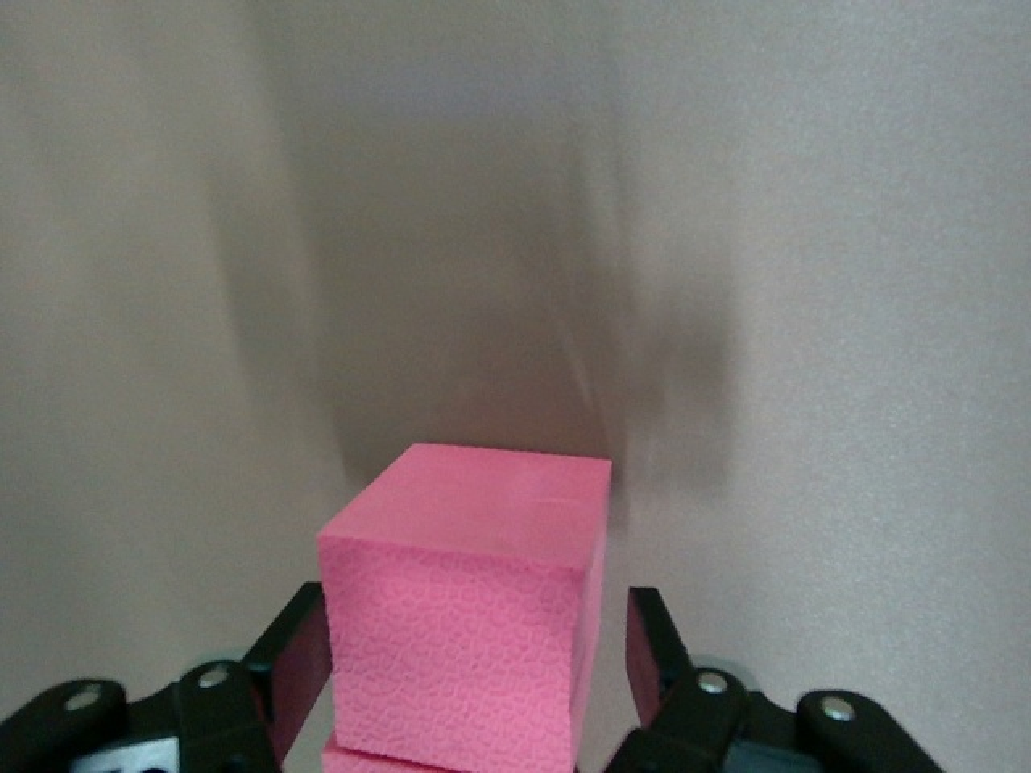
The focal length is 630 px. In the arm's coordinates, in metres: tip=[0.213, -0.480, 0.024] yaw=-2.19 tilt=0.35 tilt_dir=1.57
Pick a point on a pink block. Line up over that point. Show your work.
Pink block: at (459, 612)
Spot straight below the gripper: (481, 629)
Gap right in the image ≈ 0.007 m, after correcting for the viewing angle (in raw pixels, the point is left of the landing spot)
Gap up in the image ≈ 0.027 m
Image right, in the arm's axes = (cos(yaw), sin(yaw)) = (cos(-2.19), sin(-2.19)) = (-0.580, -0.814)
Image up, in the arm's axes = (-sin(yaw), cos(yaw)) = (0.814, -0.580)
Move = gap right × image right + gap up × image up = 0.007 × (-0.580, -0.814) + 0.027 × (0.814, -0.580) = (0.018, -0.021) m
Goal = tip + move = (0.213, -0.480) + (0.018, -0.021) = (0.231, -0.501) m
Length of the move = √(0.018² + (-0.021)²) = 0.028 m
Lined up before moving (within 0.02 m)? 0.028 ≥ 0.02, so no
